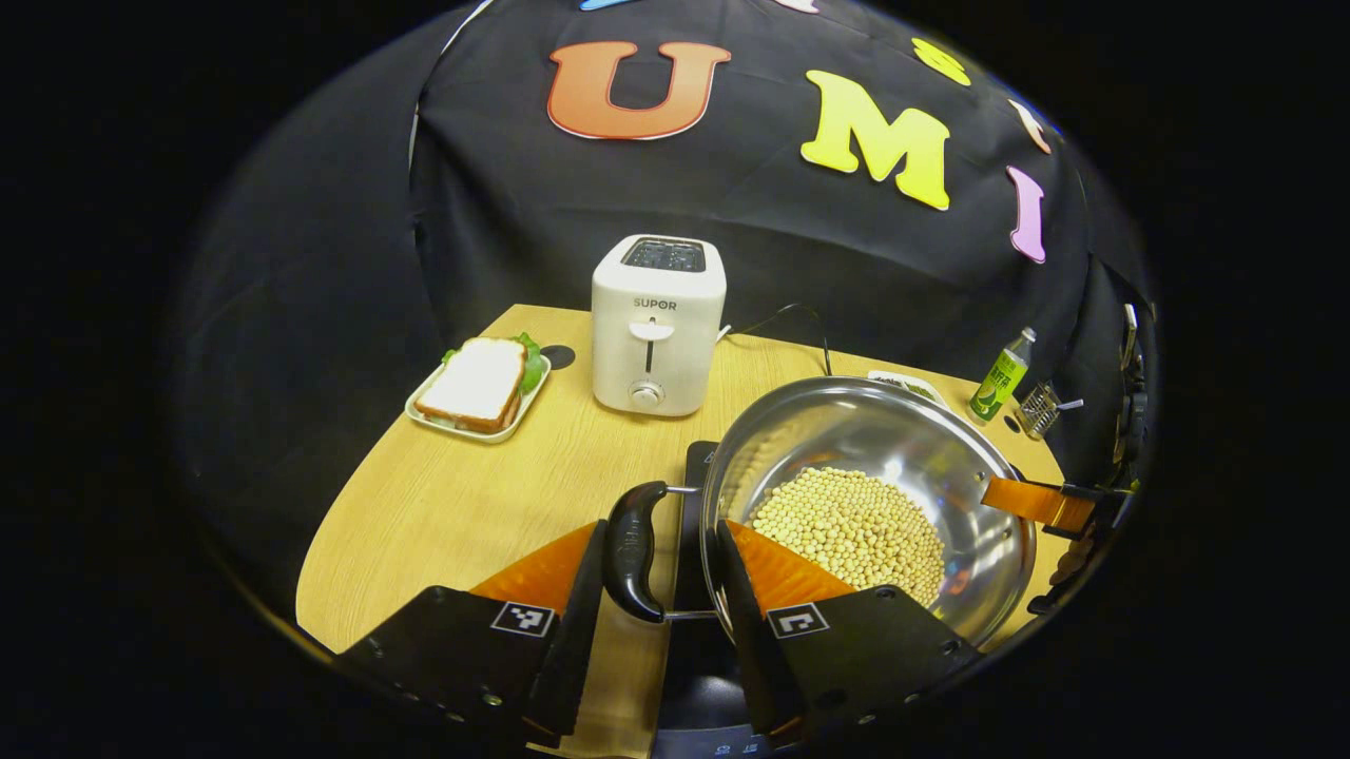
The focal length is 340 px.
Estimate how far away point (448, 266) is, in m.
0.521
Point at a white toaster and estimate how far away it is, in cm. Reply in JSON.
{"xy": [658, 283], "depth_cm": 26.9}
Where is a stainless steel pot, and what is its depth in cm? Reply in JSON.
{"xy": [846, 423], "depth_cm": 26.4}
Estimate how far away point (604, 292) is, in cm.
27.4
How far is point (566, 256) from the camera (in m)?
0.581
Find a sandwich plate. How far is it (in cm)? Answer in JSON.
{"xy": [419, 417], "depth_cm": 30.8}
